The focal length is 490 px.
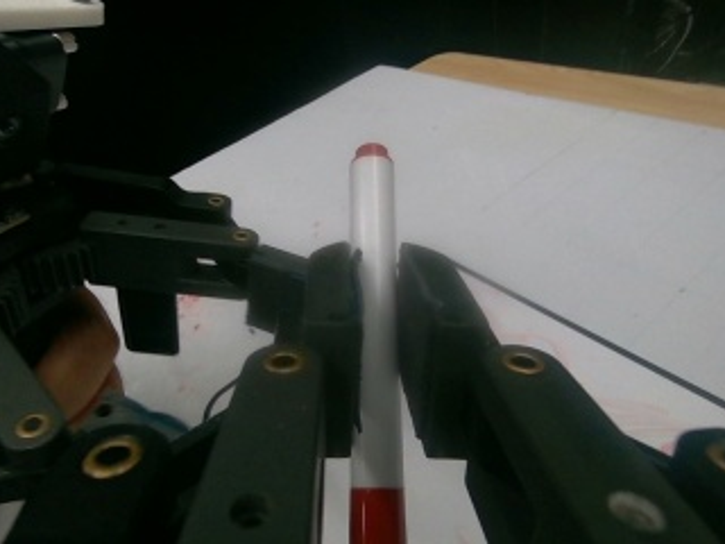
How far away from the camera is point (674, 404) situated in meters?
0.196

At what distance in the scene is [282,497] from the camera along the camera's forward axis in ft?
0.161

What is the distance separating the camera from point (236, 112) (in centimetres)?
78.6

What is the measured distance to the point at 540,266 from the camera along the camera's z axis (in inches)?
10.73

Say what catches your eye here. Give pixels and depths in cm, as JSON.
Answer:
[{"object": "white pen", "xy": [372, 298], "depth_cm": 9.8}]

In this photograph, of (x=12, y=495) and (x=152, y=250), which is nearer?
(x=12, y=495)

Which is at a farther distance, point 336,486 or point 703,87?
point 703,87

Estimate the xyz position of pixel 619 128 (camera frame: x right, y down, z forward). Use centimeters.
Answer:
(18.3, -10.3, 36.0)

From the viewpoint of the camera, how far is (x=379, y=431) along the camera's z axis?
0.308ft

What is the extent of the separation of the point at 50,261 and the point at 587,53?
5.475 ft

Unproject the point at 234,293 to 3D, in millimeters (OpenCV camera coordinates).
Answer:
(-36, 6, 135)

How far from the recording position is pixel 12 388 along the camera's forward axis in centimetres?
8.5

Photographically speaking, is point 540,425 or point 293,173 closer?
point 540,425

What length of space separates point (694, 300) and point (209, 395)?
0.238 metres

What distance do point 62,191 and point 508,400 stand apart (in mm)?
130

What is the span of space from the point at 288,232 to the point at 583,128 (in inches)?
9.02

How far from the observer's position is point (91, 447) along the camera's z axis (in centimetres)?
5.6

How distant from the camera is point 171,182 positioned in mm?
146
